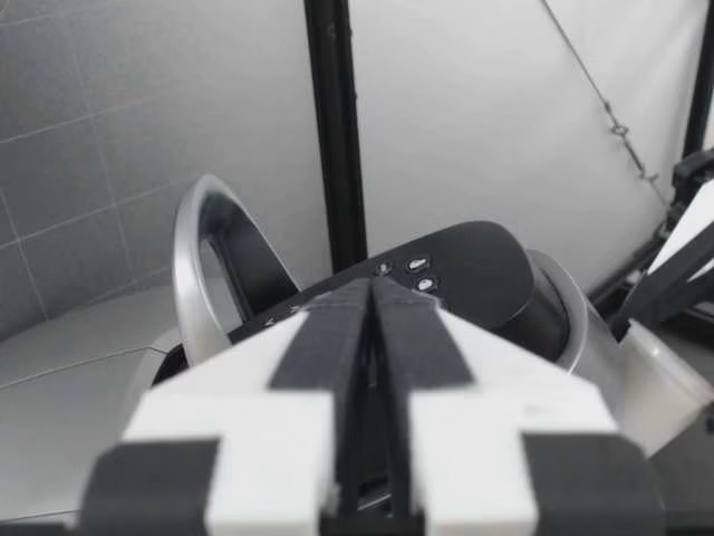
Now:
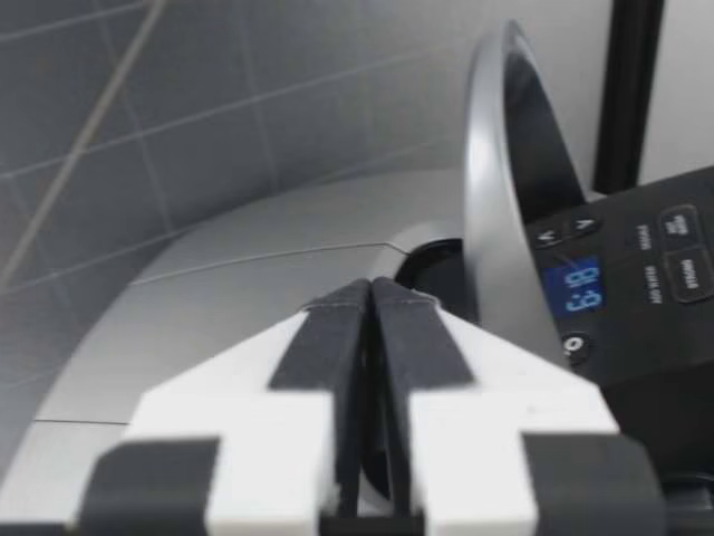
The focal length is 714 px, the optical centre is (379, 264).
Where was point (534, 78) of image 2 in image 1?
[237, 210]
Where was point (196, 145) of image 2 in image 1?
out of view
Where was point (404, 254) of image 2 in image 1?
[164, 353]
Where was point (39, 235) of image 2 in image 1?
out of view
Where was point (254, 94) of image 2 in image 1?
[16, 236]
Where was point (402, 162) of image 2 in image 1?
[160, 278]
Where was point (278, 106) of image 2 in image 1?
[39, 244]
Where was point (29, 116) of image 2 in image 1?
out of view
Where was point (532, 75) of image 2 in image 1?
[234, 208]
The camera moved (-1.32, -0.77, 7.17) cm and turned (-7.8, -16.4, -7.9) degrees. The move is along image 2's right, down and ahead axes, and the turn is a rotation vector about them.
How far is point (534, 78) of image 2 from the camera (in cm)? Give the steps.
Match in image 1: (237, 210)
Lens distortion: small
Corrected for the turn = (237, 210) rotated by (7.8, 16.4, 7.9) degrees = (458, 107)
Parallax in x = 458 - 534 = -76 px
Pixels from centre = 458 - 379 = 79 px
Depth = (focal length · move right - pixels from centre · move ahead) / parallax = (714 · (-1.32) - 79 · 7.17) / (-76) = (-942.48 - 566.43) / (-76) = -1508.91 / (-76) = 19.9 cm
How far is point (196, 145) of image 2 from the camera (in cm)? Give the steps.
Match in image 1: out of view, so can't triangulate
Depth by eye ≈ 30.2 cm
